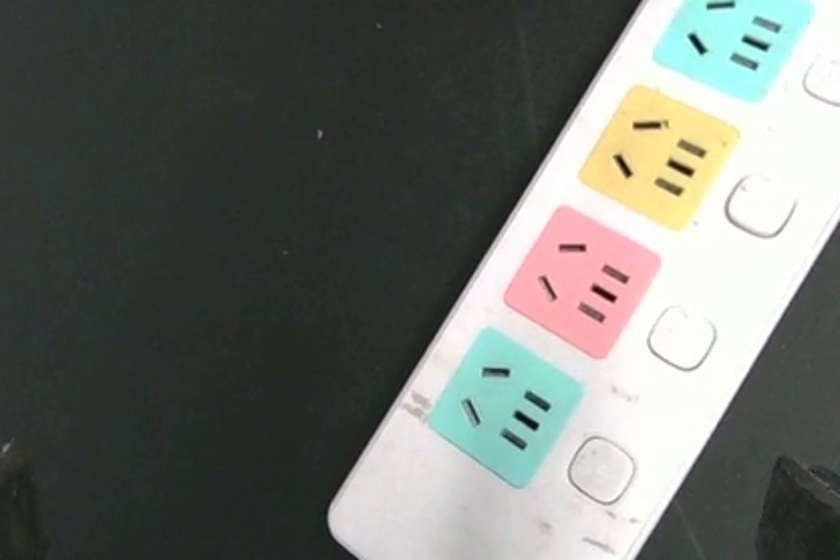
**Question:** The gripper is over the teal outlet at <504, 407> and must go to the yellow outlet at <661, 152>. Which way across the image should it move, left or right?
**Answer:** right

**Question:** With col = int(2 * x / width), which index would the white square button at <683, 337> get, column 0 or column 1?
**Answer:** column 1

**Question:** Suppose the image is cut down the middle and the two halves trade places. Would the yellow outlet at <661, 152> then sit in the right-hand half?
**Answer:** no

**Question:** Would moving the teal outlet at <504, 407> rightward in the camera view bring it horizontally closer to the white square button at <683, 337>?
**Answer:** yes

